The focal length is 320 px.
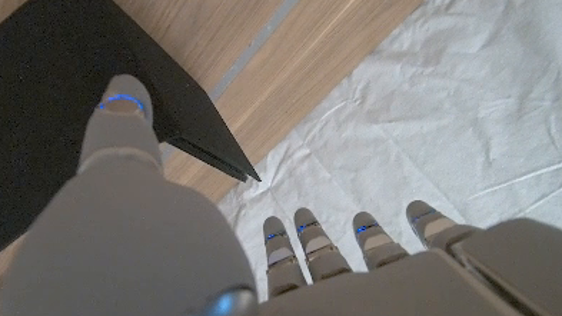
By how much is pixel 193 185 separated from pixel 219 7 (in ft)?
1.052

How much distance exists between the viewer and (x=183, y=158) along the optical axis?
46.9 cm

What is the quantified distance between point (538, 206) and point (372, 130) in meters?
0.250

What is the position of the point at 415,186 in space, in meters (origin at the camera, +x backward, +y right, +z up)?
(-0.538, 0.218, -0.046)

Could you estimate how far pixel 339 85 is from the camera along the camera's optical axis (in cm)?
60.9

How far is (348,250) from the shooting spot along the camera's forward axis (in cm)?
57.9

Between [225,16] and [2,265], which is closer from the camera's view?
[225,16]

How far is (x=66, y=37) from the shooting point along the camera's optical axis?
18.7 cm

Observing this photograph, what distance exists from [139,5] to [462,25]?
1.588 feet

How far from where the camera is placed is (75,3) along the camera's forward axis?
199 mm

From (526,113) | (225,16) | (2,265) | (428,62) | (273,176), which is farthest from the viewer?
(273,176)

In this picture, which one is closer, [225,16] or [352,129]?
[225,16]

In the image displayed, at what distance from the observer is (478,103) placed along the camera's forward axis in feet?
1.689

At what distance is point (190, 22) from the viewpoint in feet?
0.975

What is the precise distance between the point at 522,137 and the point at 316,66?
1.012 ft

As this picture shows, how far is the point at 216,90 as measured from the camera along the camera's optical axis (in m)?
0.397

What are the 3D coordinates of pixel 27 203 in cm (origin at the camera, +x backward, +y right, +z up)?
(-16.0, -13.8, -2.3)
